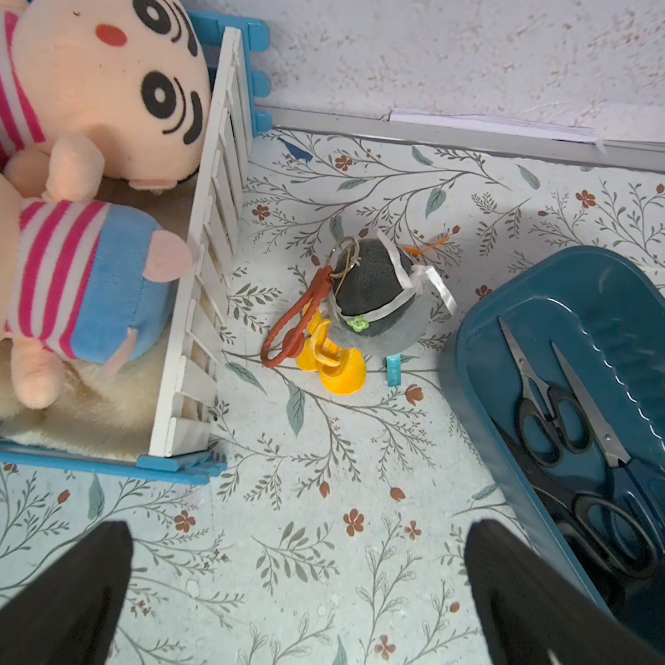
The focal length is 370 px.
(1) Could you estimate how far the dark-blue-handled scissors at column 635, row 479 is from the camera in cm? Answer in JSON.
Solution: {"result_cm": 28.2}
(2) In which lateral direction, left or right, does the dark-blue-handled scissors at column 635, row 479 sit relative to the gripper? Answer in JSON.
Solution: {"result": "right"}
